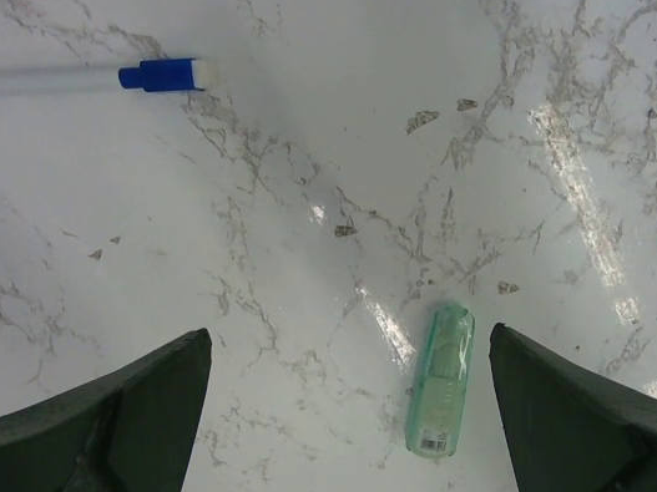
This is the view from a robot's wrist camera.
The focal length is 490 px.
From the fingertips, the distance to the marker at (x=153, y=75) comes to 5.8 in.
